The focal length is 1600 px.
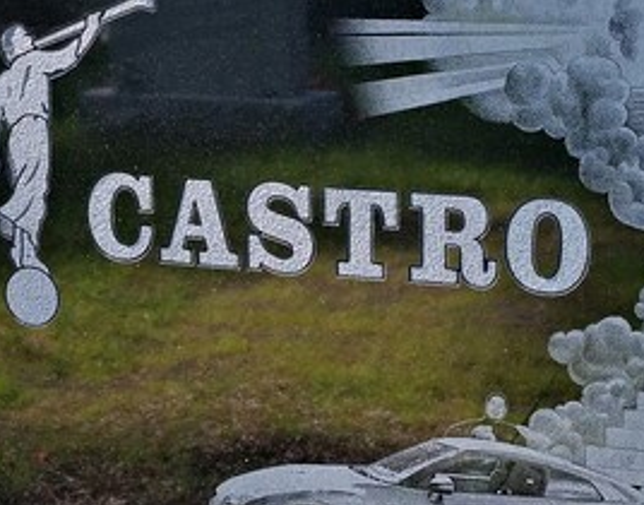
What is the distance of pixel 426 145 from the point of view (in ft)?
9.83

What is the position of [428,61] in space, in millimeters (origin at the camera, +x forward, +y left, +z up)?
(2970, -198, 353)

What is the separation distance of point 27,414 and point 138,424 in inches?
10.4

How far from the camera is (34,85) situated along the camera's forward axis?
3.31 metres

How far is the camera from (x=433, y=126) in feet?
9.79

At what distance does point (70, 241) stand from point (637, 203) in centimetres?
119

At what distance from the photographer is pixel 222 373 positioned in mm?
3246

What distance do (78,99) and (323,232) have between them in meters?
0.58

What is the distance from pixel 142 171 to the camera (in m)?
3.25

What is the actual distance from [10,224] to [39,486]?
56cm

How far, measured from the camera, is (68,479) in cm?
344

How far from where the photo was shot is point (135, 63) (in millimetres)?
3222

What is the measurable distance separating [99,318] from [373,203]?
67 cm

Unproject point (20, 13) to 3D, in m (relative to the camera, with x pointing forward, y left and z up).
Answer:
(3.31, 0.60, 0.48)

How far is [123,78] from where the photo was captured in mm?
3237

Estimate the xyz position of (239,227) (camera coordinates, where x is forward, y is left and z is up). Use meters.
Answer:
(3.18, 0.16, 0.05)

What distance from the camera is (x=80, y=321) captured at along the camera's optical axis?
3.37 m

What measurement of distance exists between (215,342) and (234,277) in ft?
0.47
